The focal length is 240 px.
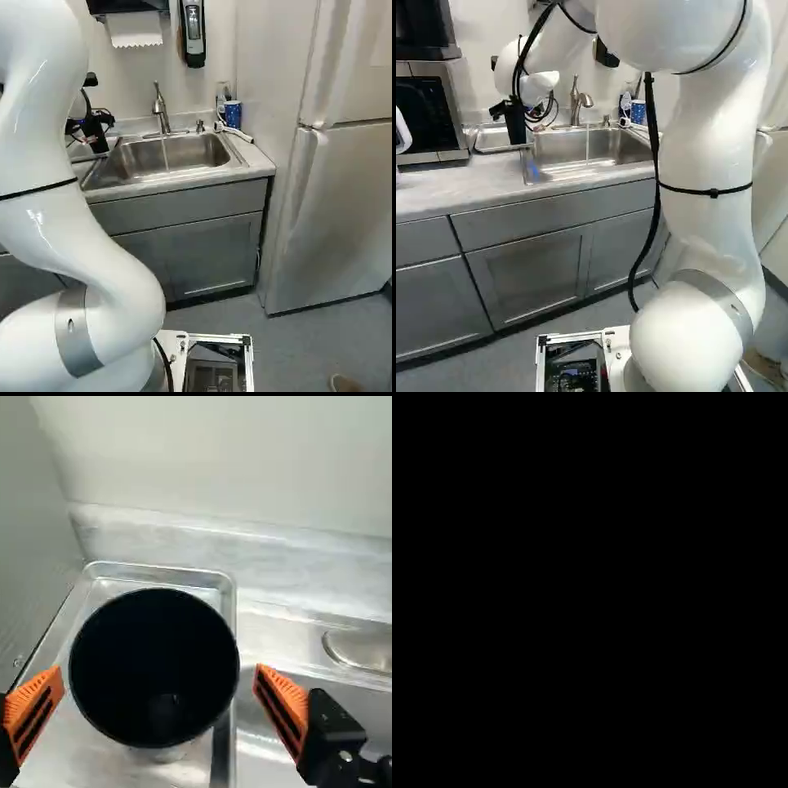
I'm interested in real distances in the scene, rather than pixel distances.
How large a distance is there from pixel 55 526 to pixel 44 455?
0.07 m

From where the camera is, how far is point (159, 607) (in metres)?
0.16

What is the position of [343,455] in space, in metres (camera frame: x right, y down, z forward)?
(0.150, -0.140, 0.289)

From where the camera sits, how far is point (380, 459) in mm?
289

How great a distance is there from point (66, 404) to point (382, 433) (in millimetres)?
331

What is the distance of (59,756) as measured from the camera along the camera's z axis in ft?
0.69

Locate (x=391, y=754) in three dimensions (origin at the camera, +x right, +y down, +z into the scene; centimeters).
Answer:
(20.2, 16.9, 26.6)

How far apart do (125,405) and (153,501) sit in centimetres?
10.8

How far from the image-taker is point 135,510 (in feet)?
1.16

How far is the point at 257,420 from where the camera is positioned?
0.28 meters

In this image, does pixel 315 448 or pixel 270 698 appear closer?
pixel 270 698

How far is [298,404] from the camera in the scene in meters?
0.26

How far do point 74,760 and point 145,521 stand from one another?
0.993 ft

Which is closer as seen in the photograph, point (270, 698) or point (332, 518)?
point (270, 698)

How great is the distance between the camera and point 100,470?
1.060 feet

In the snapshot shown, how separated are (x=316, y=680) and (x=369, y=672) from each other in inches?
2.45

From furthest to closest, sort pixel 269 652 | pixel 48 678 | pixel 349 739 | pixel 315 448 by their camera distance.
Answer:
pixel 269 652 → pixel 315 448 → pixel 48 678 → pixel 349 739

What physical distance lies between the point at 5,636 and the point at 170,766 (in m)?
0.21

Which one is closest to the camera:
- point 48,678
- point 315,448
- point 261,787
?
point 48,678

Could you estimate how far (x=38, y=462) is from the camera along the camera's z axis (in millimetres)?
237

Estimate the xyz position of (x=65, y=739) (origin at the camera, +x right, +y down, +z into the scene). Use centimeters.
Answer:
(-13.5, 15.5, 22.2)

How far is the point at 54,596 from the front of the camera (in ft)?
0.94

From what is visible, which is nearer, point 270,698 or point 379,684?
point 270,698
